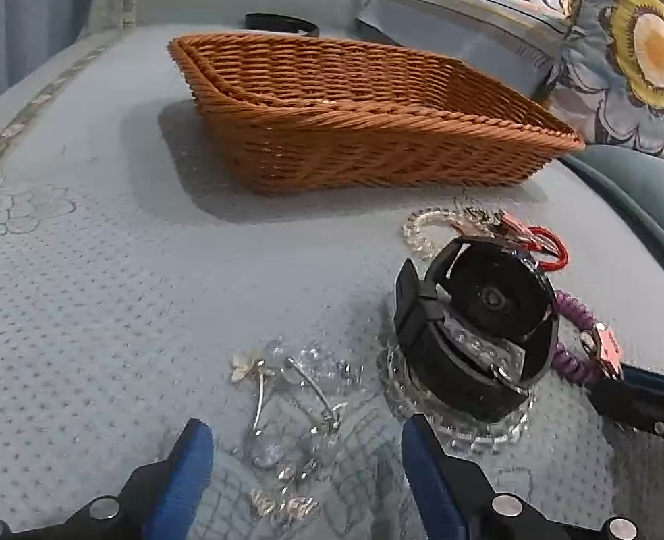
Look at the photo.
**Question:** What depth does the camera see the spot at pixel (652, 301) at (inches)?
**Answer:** 9.8 in

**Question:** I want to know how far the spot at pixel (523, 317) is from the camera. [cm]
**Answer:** 15.8 cm

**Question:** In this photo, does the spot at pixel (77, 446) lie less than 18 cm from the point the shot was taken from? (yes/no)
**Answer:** Yes

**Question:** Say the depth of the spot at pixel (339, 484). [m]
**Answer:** 0.114 m

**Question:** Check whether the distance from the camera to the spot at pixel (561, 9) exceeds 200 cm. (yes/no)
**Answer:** No

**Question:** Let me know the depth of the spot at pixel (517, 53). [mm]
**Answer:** 551 mm

